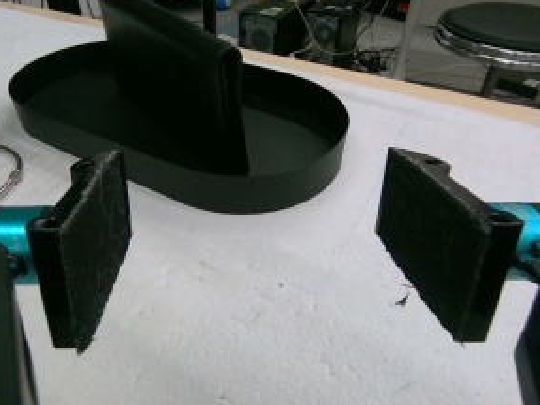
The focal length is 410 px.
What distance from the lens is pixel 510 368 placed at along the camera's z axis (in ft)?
0.618

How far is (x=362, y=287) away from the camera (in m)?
0.217

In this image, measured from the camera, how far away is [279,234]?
24.4cm

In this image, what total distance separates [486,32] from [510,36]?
1.73 inches

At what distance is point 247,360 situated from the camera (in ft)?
0.597

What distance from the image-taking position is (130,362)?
0.581 feet

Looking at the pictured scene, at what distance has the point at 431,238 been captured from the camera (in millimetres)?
99

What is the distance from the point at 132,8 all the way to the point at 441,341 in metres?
0.287

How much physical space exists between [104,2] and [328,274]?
0.901 feet

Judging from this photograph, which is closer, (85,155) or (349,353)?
(349,353)

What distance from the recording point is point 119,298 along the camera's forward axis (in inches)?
7.95

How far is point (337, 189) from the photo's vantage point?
279mm

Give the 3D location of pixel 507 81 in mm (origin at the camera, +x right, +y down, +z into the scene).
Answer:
(997, -512, 1854)

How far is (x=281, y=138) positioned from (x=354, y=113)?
7.9 cm

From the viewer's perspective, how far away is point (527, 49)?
86.0 centimetres

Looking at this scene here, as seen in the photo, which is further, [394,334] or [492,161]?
[492,161]

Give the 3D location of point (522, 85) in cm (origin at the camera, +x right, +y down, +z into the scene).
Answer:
(103.0, -48.2, 180.7)

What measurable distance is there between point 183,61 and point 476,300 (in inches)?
8.50

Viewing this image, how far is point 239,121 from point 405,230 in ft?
0.513

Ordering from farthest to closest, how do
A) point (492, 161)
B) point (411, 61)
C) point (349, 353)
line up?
1. point (411, 61)
2. point (492, 161)
3. point (349, 353)

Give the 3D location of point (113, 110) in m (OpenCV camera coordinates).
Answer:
(-0.141, -0.083, 0.354)

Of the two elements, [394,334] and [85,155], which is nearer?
[394,334]

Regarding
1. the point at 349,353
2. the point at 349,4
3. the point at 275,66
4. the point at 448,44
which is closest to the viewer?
the point at 349,353
